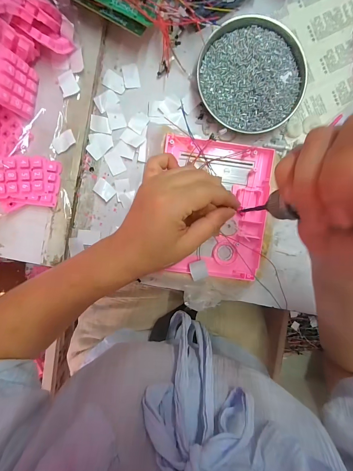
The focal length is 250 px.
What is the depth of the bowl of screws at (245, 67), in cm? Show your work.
Edge pixels: (254, 14), (253, 134)
Actual span: about 15.4 cm
Span in pixels = sqrt((254 - 253)^2 + (134 - 14)^2) = 120 px
Distance = focal length * actual span / span in pixels = 250 * 15.4 / 120 = 32.1 cm
